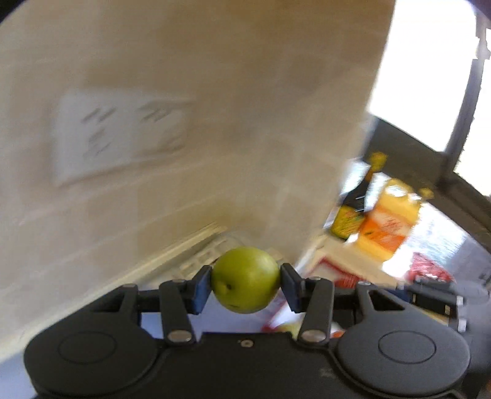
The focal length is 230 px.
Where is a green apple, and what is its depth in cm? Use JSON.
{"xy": [246, 273], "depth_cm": 12.5}
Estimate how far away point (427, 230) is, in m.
0.563
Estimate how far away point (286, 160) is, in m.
0.371
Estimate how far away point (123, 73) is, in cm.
16.8
